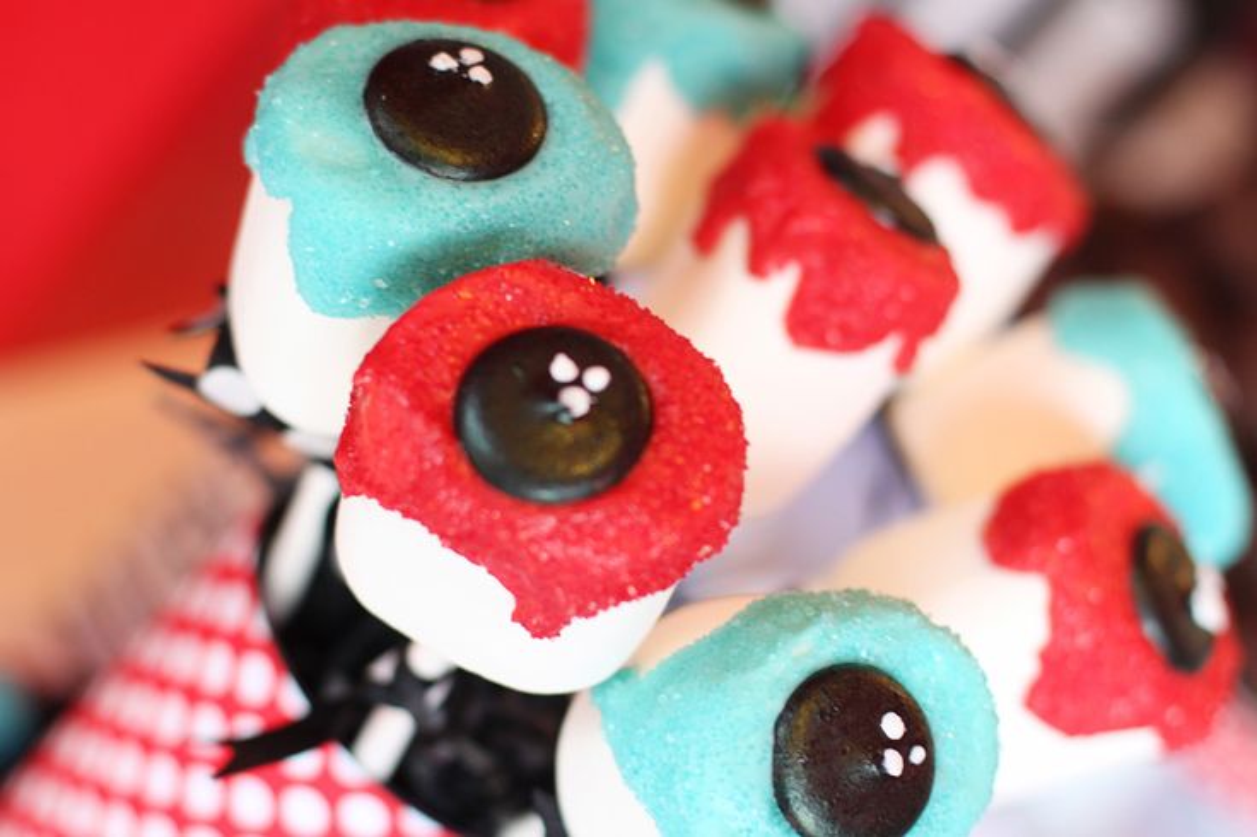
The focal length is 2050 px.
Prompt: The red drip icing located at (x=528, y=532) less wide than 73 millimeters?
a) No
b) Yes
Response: b

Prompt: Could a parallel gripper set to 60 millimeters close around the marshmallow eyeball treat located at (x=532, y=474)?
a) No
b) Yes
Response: b

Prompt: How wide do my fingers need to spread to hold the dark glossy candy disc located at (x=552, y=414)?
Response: 15 millimeters

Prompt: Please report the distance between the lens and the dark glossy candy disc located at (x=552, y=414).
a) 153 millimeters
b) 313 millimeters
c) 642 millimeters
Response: a

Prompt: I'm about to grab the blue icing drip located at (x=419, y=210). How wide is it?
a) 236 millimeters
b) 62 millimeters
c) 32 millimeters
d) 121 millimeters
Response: c

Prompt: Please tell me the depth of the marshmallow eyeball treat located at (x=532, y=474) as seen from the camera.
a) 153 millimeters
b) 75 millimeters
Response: a

